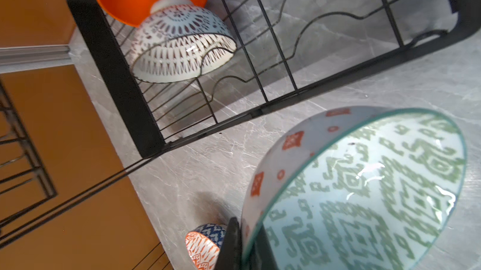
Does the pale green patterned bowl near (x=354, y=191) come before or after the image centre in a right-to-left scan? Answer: Before.
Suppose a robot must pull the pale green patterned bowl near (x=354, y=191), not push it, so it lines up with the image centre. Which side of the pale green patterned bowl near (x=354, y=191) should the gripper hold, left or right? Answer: Left.
